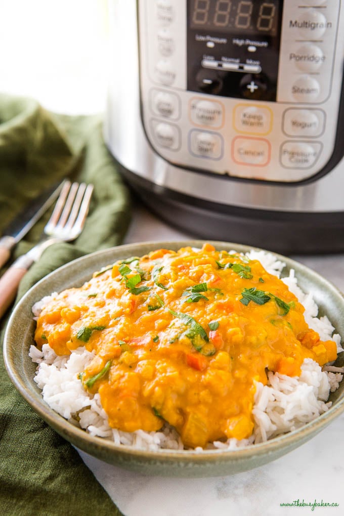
Q: how wide the fork tines is?
A: About 0.025 metres
Q: What is the length of the orange curry sauce at its widest or tallest, whichever is longer?
A: About 0.149 metres
Q: I need to know which of the orange curry sauce and the fork tines is farther from the camera.
A: The fork tines
